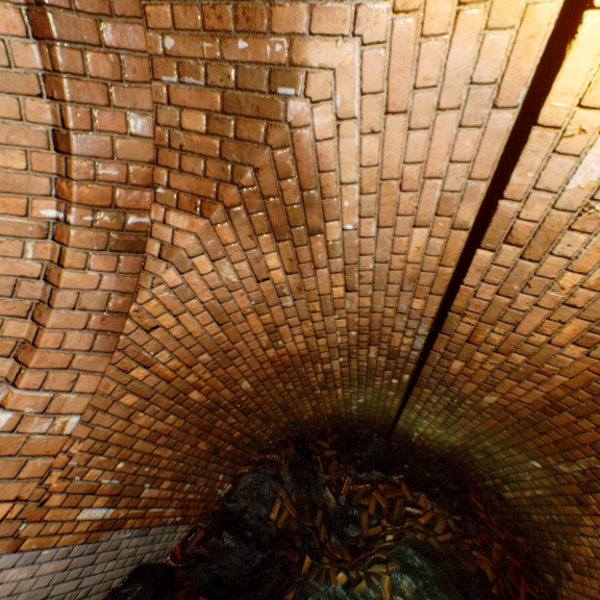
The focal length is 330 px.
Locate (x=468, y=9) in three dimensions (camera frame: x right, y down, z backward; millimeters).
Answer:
(500, -864, -981)

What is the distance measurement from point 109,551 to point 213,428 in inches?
50.1

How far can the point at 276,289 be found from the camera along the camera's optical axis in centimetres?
222

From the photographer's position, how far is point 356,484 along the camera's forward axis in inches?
225

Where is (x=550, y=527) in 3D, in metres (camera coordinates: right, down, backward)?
(2.86, 2.59, -3.92)

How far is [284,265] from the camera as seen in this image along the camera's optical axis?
2.03 meters

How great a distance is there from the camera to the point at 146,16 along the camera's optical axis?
1.37 m

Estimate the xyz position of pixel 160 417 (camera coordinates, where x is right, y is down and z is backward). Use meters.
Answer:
(-1.14, 0.95, -2.72)

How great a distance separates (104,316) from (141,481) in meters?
1.98

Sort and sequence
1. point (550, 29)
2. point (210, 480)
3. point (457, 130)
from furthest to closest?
point (210, 480)
point (457, 130)
point (550, 29)

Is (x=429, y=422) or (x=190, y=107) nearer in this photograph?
(x=190, y=107)

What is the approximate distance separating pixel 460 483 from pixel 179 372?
5309 mm

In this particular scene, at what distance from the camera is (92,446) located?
7.42 ft

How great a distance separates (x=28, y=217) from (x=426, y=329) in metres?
2.57

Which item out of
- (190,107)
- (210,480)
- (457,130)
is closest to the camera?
(457,130)

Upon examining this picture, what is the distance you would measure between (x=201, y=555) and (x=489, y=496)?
166 inches

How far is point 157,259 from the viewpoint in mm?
1770

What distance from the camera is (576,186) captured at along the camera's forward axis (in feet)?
3.96

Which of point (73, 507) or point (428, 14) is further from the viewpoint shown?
point (73, 507)

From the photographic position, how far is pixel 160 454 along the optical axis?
3.01 m

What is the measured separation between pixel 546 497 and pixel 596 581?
2.49 ft

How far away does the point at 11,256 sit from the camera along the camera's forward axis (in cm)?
139

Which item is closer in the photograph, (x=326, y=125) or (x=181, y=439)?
(x=326, y=125)
